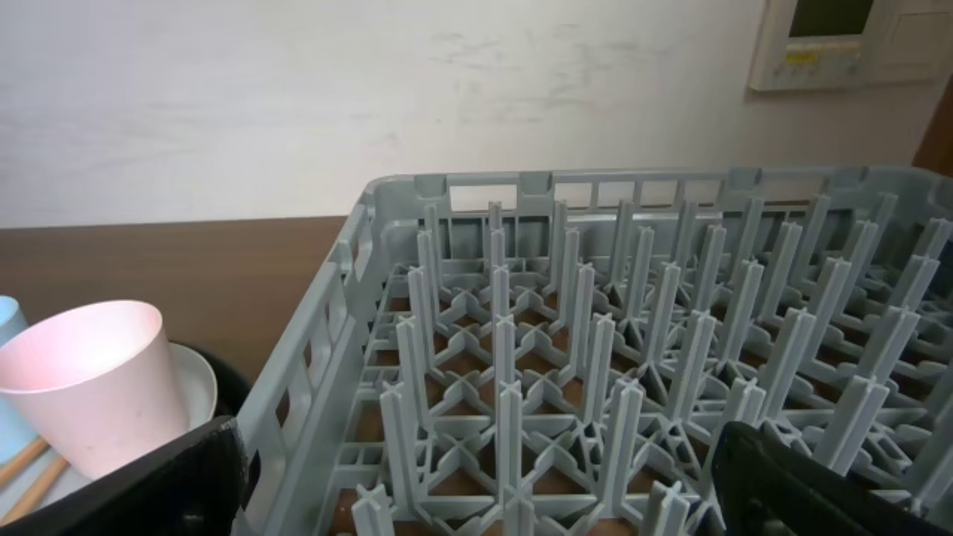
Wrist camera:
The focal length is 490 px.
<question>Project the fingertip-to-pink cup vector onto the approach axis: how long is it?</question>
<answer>6.3 in</answer>
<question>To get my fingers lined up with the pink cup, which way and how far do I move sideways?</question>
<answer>9.2 in to the left</answer>
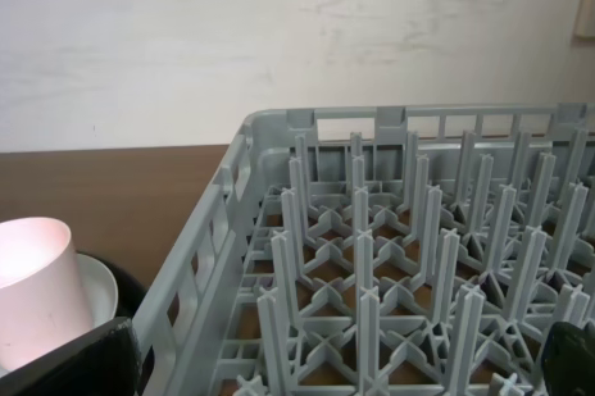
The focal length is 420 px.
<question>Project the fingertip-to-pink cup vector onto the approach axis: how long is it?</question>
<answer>4.6 in</answer>
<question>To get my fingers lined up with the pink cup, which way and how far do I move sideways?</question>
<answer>7.2 in to the left</answer>
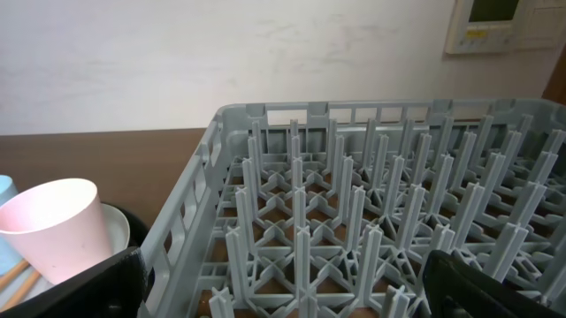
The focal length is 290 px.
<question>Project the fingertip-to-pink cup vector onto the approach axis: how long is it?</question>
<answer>6.6 in</answer>
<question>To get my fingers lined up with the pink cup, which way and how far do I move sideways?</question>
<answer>8.8 in to the left</answer>
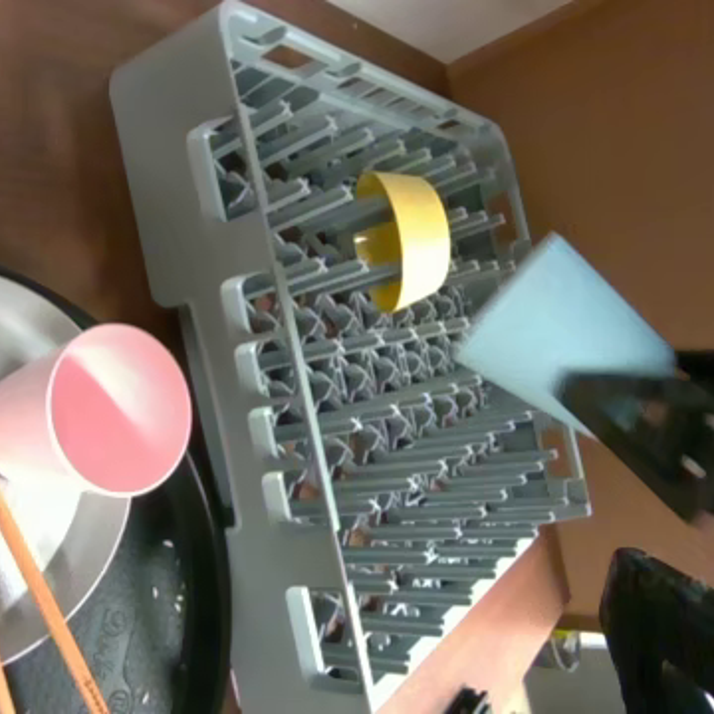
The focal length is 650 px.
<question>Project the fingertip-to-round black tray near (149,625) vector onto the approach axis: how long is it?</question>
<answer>7.8 in</answer>
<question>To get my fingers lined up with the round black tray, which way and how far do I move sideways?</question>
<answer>3.3 in to the left</answer>
